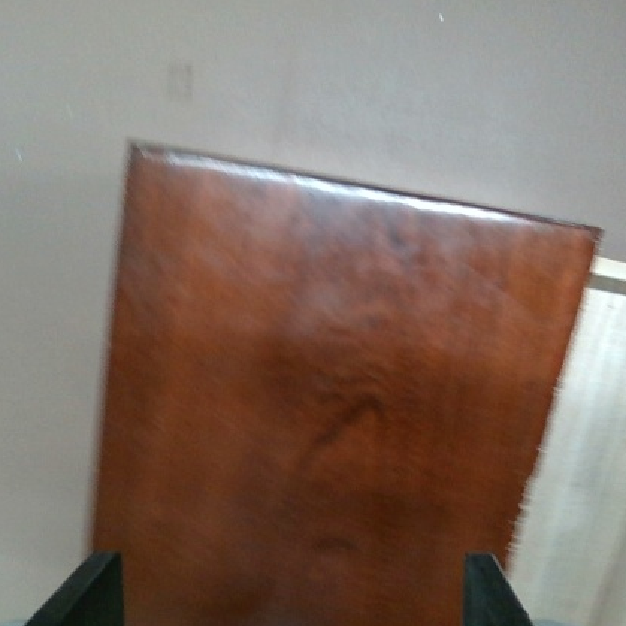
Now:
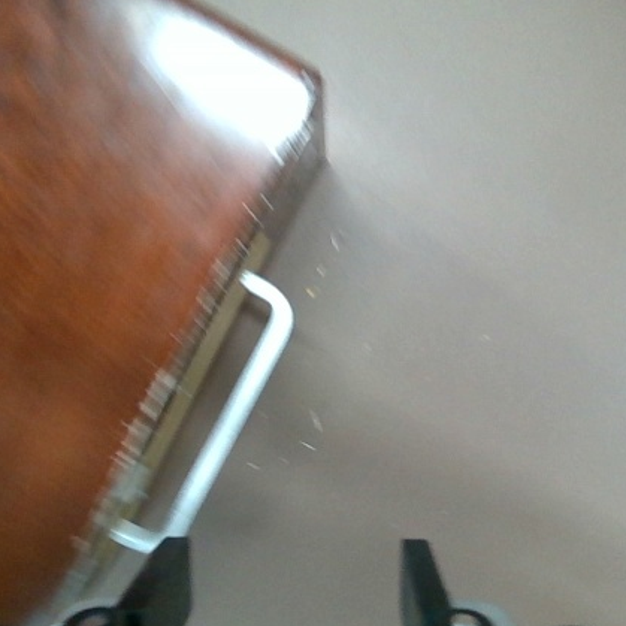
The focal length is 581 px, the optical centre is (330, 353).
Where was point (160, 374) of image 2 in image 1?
[530, 479]
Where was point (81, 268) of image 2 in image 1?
[454, 420]
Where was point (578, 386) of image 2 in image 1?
out of view
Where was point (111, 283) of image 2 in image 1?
[479, 424]
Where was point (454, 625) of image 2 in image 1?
on the gripper
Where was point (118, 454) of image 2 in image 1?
[510, 544]
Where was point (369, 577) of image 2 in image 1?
out of view
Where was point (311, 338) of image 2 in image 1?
hidden
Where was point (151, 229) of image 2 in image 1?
[500, 378]
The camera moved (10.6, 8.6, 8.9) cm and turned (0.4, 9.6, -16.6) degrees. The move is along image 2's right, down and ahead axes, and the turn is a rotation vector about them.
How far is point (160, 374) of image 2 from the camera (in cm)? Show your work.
Match in image 1: (530, 479)
Lens distortion: small
Without the rotation = (530, 479) rotated by (-0.4, -9.6, 16.6) degrees = (385, 515)
Disparity in x = 385 − 160 = 225 px
Pixels from centre = 385 − 330 = 55 px
Depth = (focal length × move right − pixels from centre × move ahead) ÷ disparity = (581 × 10.6 − 55 × 8.9) ÷ 225 = (6158.6 − 489.5) ÷ 225 = 5669.1 ÷ 225 = 25.2 cm
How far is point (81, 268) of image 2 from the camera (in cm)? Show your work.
Match in image 1: (454, 420)
Lens distortion: small
Without the rotation = (454, 420) rotated by (-0.4, -9.6, 16.6) degrees = (332, 441)
Disparity in x = 332 − 81 = 251 px
Pixels from centre = 332 − 330 = 2 px
Depth = (focal length × move right − pixels from centre × move ahead) ÷ disparity = (581 × 10.6 − 2 × 8.9) ÷ 251 = (6158.6 − 17.8) ÷ 251 = 6140.8 ÷ 251 = 24.5 cm
